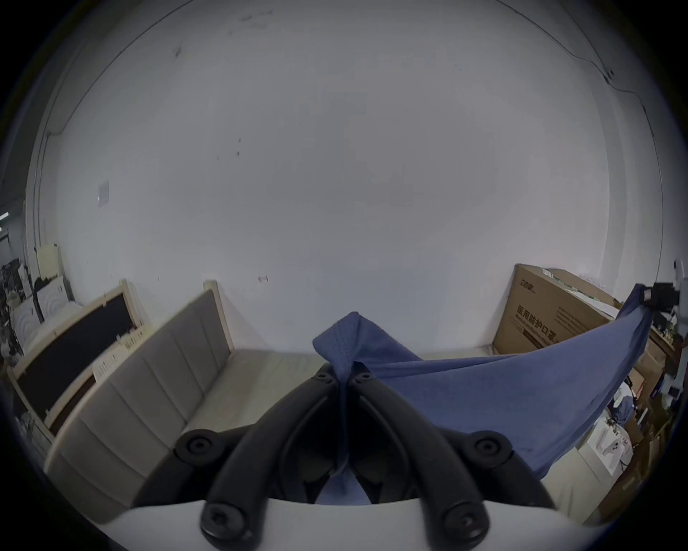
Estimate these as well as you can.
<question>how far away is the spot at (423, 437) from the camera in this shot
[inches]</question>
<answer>1.9 inches</answer>
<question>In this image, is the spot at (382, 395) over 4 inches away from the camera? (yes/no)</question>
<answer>no</answer>
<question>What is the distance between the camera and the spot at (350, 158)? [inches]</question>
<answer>27.5 inches</answer>
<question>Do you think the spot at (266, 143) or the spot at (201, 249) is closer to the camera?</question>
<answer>the spot at (266, 143)</answer>
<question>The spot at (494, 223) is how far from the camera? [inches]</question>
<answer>29.8 inches</answer>
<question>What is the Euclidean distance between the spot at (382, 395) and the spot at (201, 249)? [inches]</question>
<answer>41.6 inches</answer>
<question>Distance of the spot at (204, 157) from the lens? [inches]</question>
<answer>26.9 inches</answer>
